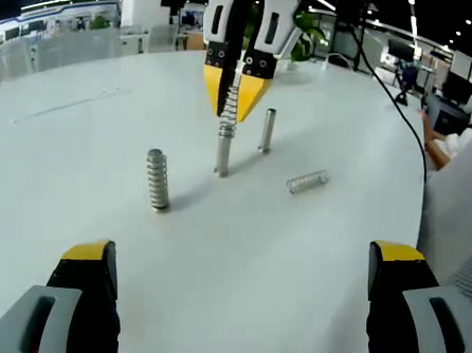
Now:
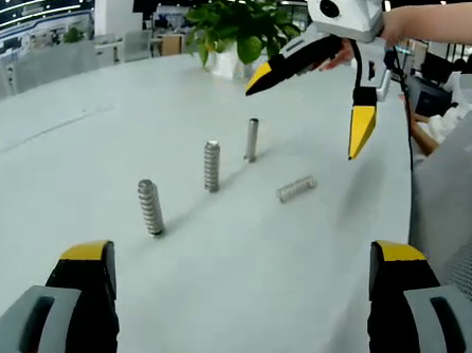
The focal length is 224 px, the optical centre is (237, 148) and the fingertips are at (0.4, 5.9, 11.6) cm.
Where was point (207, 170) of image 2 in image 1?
[219, 154]
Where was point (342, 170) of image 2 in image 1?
[354, 169]
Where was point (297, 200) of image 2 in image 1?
[307, 194]
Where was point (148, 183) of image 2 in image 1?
[158, 153]
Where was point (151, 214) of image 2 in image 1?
[157, 185]
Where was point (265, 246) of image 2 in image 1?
[269, 235]
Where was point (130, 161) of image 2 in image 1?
[142, 140]
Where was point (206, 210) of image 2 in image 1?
[215, 194]
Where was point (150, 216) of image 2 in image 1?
[156, 187]
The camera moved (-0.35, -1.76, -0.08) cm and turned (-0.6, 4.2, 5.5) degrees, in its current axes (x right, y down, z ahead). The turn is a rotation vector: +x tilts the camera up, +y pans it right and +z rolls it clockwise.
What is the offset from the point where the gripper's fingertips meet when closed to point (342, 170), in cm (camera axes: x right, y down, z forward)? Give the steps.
In image 1: (354, 169)
Lens distortion: too large to triangulate
Depth by eye ~ 29.2 cm
Right of the camera ~ 14.8 cm
Down from the camera ~ 3.2 cm
Offset = (right, down, depth) - fingertips = (14.8, 3.2, 29.2) - (0.4, 5.9, 11.6) = (14.4, -2.7, 17.6) cm
Between the fingers? no
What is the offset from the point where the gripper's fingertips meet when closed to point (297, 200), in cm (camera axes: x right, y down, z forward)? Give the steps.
In image 1: (307, 194)
Lens distortion: too large to triangulate
Depth by eye ~ 23.7 cm
Right of the camera ~ 6.5 cm
Down from the camera ~ 5.8 cm
Offset = (right, down, depth) - fingertips = (6.5, 5.8, 23.7) - (0.4, 5.9, 11.6) = (6.1, -0.1, 12.1) cm
Between the fingers? no
